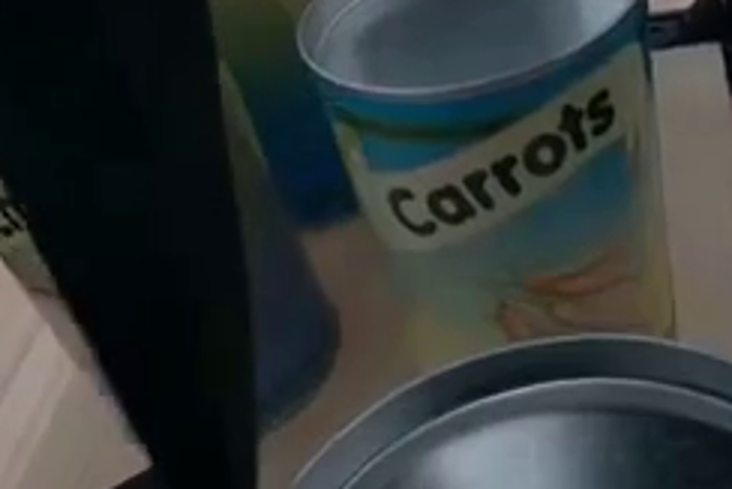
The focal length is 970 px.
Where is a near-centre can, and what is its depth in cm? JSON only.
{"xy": [472, 37], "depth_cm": 17.9}
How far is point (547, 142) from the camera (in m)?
0.17
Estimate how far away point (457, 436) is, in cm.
10.3
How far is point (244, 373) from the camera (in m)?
0.08
